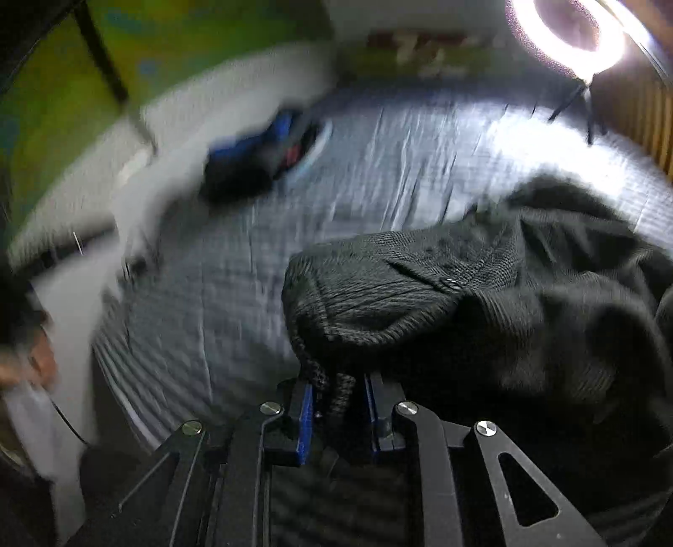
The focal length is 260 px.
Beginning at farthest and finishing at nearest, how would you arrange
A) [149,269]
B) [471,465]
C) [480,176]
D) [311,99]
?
[311,99], [149,269], [480,176], [471,465]

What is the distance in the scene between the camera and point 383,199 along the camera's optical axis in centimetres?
34.9

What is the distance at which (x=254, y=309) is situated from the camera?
0.301 m

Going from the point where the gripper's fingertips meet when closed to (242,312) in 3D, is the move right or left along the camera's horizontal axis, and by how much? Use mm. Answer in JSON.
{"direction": "left", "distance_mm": 120}

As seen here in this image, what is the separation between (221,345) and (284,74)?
47.94 inches

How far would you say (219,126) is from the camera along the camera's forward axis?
2.386ft

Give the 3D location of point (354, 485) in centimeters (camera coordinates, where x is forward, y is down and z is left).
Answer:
(15.4, 14.8, -1.0)

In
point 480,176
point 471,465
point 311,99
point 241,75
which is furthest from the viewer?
point 311,99

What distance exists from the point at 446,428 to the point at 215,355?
0.916ft

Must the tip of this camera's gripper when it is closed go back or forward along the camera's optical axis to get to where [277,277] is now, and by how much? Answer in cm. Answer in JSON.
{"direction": "forward", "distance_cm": 19.1}

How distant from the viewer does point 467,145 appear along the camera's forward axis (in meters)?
0.381

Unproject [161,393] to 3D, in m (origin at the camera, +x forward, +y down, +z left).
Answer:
(0.271, 0.143, 0.240)

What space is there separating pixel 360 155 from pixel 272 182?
176 millimetres

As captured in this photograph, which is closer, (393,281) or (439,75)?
(393,281)

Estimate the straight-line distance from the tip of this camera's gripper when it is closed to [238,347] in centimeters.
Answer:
18.7

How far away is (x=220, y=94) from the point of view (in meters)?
0.671

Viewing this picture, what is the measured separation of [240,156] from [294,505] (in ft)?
1.758

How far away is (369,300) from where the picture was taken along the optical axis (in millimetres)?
107

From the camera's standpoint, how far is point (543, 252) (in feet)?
0.494

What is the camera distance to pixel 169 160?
61.0 cm

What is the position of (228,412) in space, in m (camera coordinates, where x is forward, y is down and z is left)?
(0.226, 0.127, 0.113)

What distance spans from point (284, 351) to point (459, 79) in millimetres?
1218

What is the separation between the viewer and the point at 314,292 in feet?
0.379

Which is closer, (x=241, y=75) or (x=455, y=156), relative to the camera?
(x=455, y=156)

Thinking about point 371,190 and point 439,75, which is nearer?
point 371,190

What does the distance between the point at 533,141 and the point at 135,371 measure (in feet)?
2.690

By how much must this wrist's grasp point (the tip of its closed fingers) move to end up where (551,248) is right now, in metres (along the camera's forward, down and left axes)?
(0.021, -0.065, -0.159)
